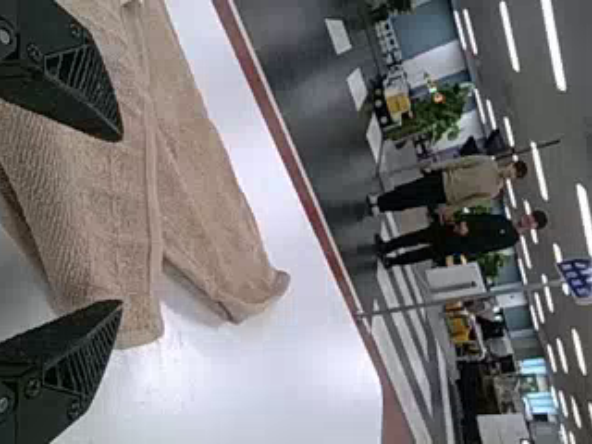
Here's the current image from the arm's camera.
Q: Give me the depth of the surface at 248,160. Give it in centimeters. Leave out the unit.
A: 47.1
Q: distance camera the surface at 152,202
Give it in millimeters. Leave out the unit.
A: 265
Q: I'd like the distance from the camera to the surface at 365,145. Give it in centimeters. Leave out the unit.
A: 637.3
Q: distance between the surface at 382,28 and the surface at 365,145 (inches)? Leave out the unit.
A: 303.2
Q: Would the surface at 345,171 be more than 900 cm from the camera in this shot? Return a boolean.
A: False
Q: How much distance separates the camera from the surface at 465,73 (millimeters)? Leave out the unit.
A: 12102
